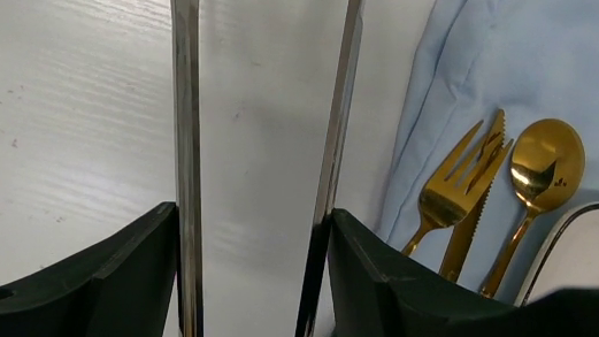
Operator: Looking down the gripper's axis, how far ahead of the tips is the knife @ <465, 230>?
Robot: 4.4 centimeters.
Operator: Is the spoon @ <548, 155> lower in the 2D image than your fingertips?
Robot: No.
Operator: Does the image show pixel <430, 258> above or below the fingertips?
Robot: Below.
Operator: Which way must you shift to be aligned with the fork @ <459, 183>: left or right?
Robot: Right.
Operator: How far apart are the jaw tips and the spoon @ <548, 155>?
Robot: 17.0 centimeters.
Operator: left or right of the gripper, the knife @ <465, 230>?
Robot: Right.
